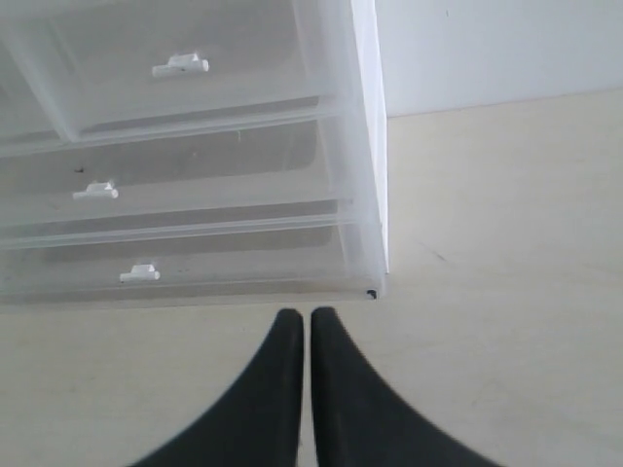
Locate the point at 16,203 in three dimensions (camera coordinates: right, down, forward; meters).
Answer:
(-0.216, -0.007, 0.356)

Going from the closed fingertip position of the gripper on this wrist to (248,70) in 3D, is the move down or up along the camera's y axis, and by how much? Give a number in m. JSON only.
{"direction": "up", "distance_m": 0.111}

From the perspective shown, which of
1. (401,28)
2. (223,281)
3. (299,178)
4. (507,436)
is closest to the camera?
(507,436)

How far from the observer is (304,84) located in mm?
267

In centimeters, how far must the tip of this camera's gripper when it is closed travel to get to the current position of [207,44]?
18.9

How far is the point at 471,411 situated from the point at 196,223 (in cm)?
21.1

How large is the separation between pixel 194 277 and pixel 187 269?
10 mm

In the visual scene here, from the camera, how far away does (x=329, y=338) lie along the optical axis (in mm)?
99

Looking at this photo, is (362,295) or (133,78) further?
(362,295)

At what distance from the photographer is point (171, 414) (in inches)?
11.97

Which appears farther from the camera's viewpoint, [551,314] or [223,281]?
[223,281]

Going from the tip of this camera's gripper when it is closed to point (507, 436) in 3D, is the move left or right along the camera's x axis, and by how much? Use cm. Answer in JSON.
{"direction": "right", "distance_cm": 10.4}

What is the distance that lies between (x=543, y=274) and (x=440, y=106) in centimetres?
26.1

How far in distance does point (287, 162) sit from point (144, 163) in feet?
0.311

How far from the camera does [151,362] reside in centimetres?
34.0

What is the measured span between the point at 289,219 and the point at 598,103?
369 millimetres

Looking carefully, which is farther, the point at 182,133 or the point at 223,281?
the point at 223,281

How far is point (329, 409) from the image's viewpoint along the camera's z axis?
0.248 ft

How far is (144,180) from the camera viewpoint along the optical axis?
328 millimetres

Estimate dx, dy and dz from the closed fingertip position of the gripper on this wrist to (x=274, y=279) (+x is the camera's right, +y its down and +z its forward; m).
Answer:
(-0.027, 0.020, 0.254)

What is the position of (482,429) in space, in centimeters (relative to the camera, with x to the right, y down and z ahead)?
(9.2, 11.6, 26.0)

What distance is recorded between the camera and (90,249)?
37.5 centimetres

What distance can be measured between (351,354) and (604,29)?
506 millimetres

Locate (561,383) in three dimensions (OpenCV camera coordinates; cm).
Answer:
(14.0, 9.5, 27.1)

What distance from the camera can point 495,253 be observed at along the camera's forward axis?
0.358 m

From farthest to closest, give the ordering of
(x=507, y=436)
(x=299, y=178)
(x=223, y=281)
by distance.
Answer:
(x=223, y=281) → (x=299, y=178) → (x=507, y=436)

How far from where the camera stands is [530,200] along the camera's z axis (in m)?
0.395
